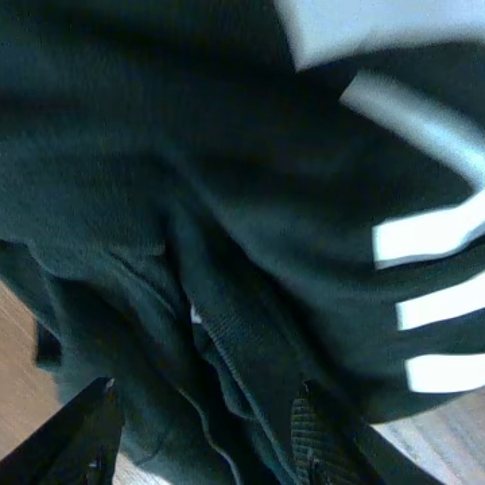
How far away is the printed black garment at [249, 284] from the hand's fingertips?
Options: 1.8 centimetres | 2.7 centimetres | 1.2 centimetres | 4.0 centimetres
4.0 centimetres
